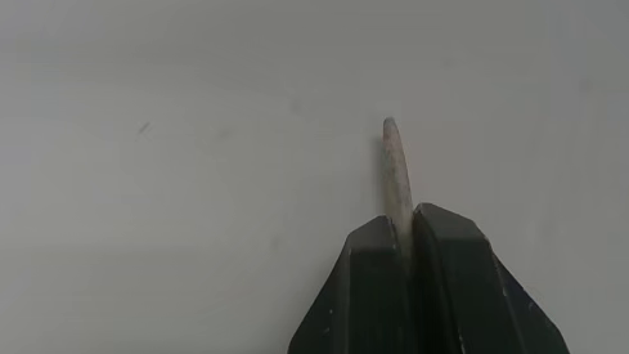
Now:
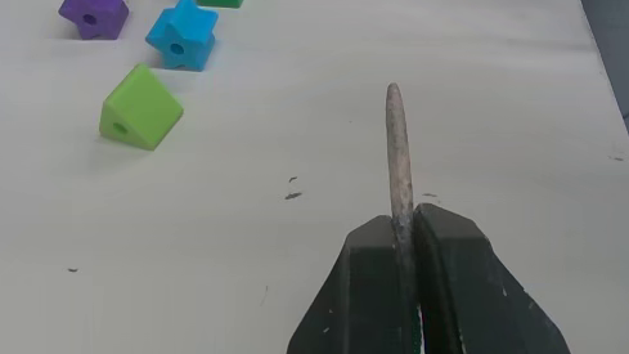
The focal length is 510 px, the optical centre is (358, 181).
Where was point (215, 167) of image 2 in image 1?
out of view
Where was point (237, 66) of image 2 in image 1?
out of view
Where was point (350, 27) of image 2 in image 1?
out of view
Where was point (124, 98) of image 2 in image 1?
out of view
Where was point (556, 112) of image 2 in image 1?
out of view
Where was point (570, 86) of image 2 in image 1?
out of view
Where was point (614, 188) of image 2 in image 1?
out of view
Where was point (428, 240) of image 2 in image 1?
on the gripper
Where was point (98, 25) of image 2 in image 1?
out of view
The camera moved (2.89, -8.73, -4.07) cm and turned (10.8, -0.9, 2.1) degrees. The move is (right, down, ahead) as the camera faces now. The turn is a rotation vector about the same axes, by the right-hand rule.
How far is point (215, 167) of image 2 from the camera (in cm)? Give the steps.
Match in image 1: out of view, so can't triangulate
Depth ~ 24.5 cm
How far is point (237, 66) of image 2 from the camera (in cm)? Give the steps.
Match in image 1: out of view, so can't triangulate
Depth ~ 28.9 cm
